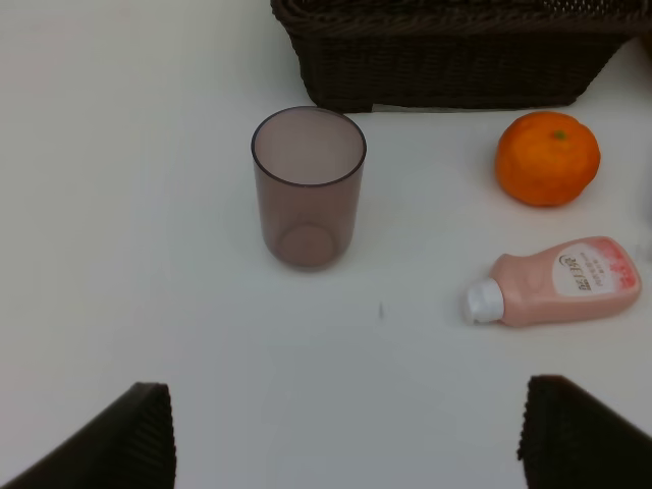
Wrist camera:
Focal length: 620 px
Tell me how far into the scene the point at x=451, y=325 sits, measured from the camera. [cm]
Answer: 41.9
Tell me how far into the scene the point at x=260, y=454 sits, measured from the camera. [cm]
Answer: 36.7
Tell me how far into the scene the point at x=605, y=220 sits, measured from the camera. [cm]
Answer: 47.6
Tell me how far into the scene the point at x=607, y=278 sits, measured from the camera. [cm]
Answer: 40.5
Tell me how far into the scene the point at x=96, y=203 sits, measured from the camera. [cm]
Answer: 47.7
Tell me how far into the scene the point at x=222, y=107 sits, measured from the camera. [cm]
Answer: 54.1
